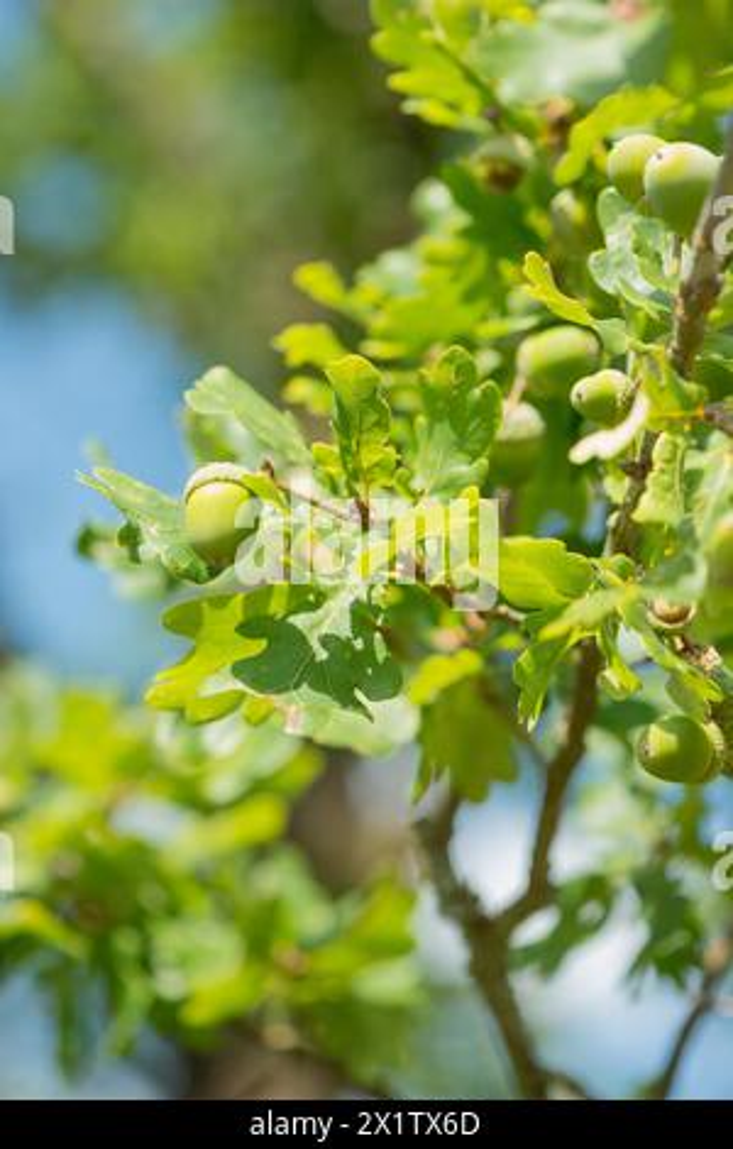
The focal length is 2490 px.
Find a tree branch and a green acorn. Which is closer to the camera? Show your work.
Tree branch: pixel (558, 790), depth ≈ 61.1 cm
Green acorn: pixel (216, 512), depth ≈ 51.2 cm
Depths: 51.2 < 61.1
Closer to the camera: green acorn
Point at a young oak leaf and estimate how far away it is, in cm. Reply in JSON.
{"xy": [218, 646], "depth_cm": 51.7}
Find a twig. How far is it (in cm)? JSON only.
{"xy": [487, 959], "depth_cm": 66.1}
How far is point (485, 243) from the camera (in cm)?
60.8
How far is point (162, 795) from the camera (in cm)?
77.6
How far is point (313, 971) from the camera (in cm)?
75.8
